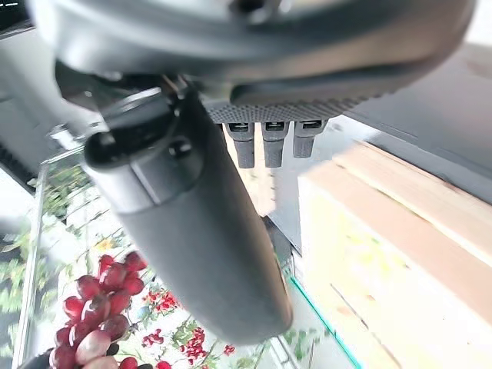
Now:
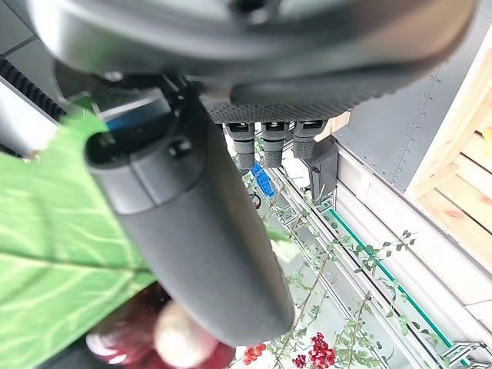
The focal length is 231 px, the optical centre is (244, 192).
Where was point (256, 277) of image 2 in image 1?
on the gripper
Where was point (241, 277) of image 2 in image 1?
moved
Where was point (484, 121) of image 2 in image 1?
[321, 245]
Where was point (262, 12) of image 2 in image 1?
on the gripper
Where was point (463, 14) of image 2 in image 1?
on the gripper
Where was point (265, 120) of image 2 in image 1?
on the gripper
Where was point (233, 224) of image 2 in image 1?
on the gripper
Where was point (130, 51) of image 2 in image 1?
on the gripper
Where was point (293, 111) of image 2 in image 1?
on the gripper
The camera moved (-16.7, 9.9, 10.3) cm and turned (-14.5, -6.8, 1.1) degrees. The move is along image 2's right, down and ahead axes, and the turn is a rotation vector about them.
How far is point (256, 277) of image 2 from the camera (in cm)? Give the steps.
In image 1: it moves with the camera, so can't triangulate
Estimated depth ≈ 6.7 cm
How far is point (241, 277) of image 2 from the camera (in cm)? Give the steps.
In image 1: it moved, so can't triangulate
Estimated depth ≈ 6.3 cm
